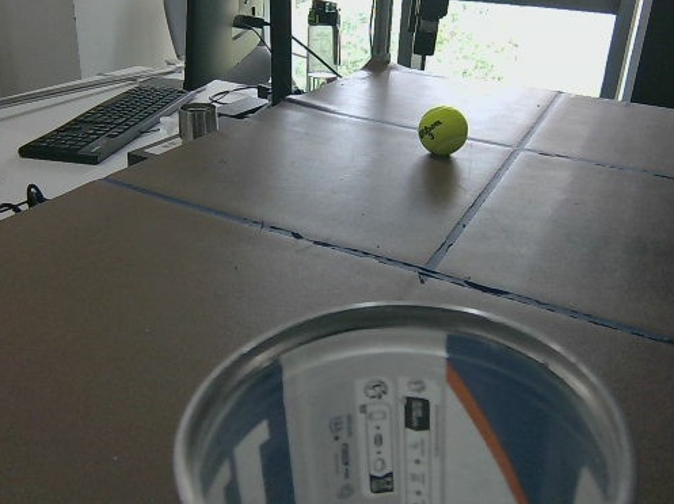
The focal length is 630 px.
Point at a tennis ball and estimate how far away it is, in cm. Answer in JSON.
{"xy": [442, 129], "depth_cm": 84.1}
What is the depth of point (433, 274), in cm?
57.5
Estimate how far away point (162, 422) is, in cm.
39.1
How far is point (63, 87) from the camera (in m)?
1.44
